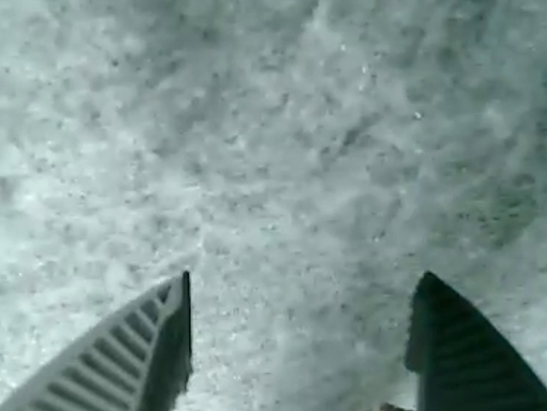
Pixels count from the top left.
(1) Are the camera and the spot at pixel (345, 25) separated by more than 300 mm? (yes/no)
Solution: no
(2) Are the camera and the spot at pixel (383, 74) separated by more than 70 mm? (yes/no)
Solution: yes
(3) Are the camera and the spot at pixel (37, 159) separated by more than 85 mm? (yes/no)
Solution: yes
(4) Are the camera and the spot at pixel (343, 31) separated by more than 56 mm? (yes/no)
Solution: yes
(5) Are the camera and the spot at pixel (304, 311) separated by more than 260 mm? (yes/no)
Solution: no
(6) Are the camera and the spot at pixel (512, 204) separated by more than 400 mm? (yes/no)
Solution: no
